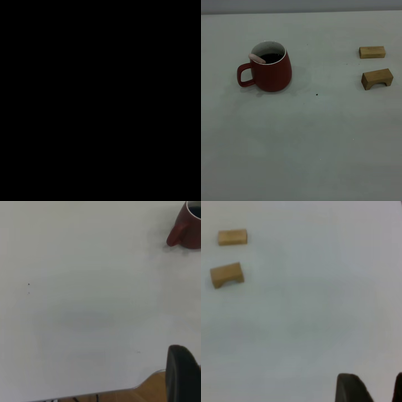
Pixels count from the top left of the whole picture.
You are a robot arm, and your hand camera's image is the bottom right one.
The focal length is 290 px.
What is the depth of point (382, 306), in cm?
57.6
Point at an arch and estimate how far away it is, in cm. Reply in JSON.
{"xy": [227, 275], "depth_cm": 58.1}
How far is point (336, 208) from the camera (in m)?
0.709
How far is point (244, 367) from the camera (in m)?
0.531
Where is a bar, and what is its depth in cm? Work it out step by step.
Position in the image: (232, 236)
Edge pixels: (217, 238), (246, 236)
Size in the image = √((246 − 217)² + (238 − 236)²) = 29 px
True size ≈ 6.7 cm
Depth = focal length × true size / size in the image = 290 × 6.7 / 29 = 67.0 cm
